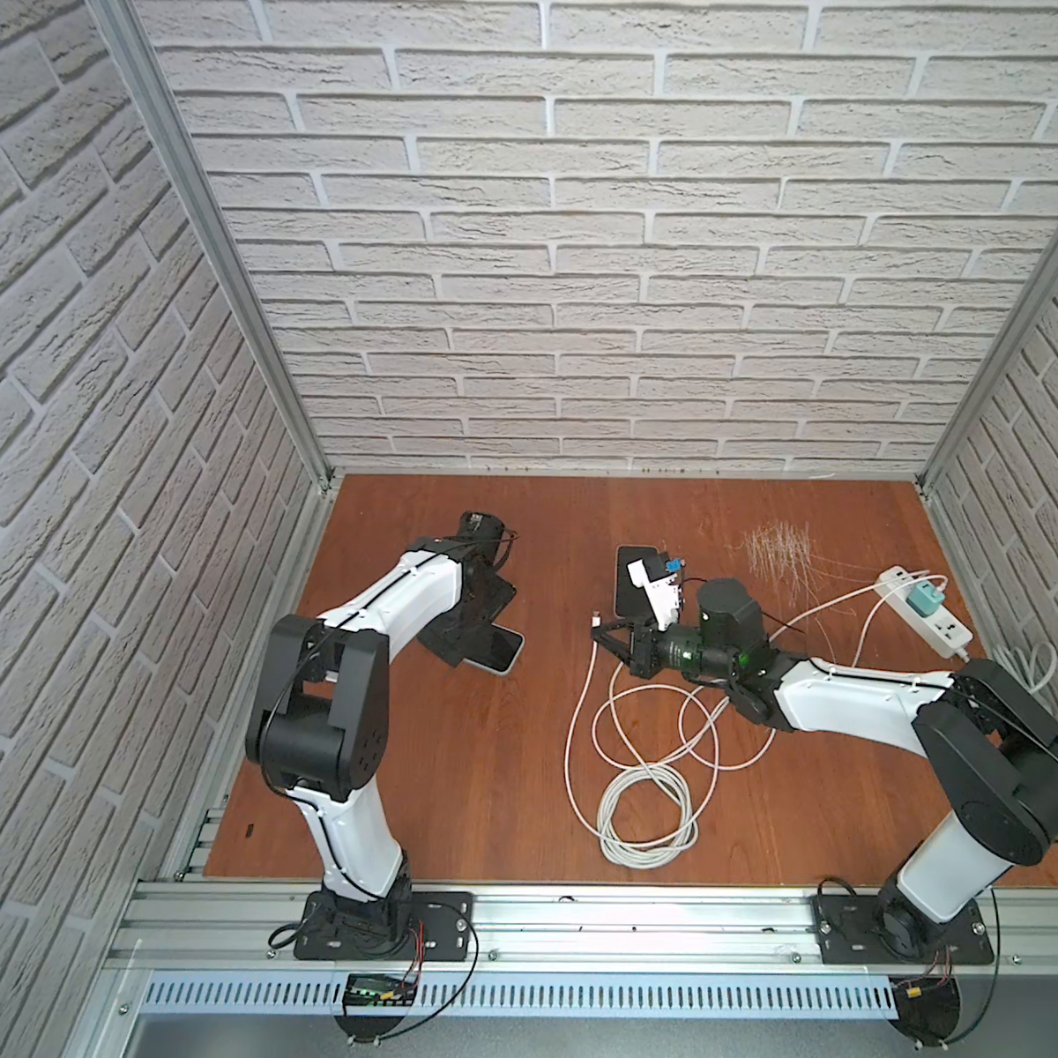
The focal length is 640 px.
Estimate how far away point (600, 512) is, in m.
1.180
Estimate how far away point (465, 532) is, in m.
0.792
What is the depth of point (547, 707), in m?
0.937
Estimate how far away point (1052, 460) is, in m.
0.940
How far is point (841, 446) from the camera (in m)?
1.222
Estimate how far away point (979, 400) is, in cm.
109.3
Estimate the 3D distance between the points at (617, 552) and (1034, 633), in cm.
66.0
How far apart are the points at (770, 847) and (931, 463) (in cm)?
79.9
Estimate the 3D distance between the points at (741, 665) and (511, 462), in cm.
69.8
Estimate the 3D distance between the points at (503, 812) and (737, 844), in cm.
30.6
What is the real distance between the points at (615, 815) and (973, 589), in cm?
76.3
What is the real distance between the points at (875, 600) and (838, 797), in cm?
28.1
